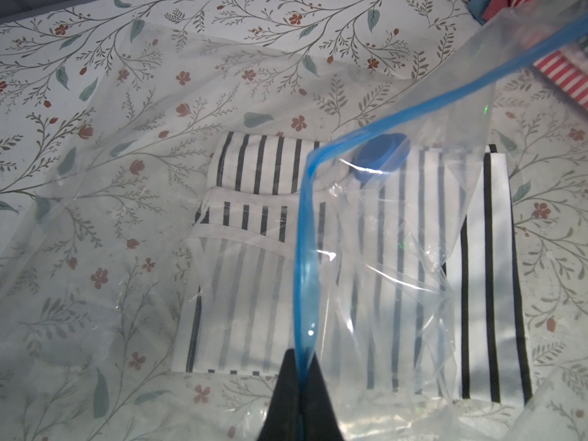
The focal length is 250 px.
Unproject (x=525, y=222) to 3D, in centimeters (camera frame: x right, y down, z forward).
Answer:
(21.3, 0.1, 22.5)

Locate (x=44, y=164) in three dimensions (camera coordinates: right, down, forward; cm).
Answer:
(-26.0, -5.5, 26.6)

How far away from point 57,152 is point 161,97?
0.121 m

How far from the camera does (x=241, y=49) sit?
28.9 centimetres

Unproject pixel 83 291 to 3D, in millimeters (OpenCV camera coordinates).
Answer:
(-192, 60, 231)

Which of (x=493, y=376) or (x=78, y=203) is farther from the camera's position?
(x=78, y=203)

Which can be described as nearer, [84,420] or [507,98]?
[84,420]

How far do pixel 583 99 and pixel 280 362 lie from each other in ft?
1.204

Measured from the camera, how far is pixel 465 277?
218 mm

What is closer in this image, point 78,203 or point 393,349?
point 393,349

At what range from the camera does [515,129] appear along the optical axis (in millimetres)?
248

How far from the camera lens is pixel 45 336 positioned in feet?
0.733

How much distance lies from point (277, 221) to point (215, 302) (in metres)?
0.086

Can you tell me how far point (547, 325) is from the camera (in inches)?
8.06

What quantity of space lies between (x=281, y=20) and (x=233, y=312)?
31.0 centimetres

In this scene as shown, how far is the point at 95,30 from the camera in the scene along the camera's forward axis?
307mm

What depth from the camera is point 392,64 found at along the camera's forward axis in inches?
10.77

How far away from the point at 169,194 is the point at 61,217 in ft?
0.356

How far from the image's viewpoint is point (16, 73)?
0.298 m

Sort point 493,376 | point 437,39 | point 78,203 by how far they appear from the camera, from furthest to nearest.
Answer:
point 437,39 → point 78,203 → point 493,376

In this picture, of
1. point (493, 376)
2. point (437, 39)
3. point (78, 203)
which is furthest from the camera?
point (437, 39)

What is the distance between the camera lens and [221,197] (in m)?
0.244

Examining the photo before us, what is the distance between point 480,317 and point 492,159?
0.468 ft
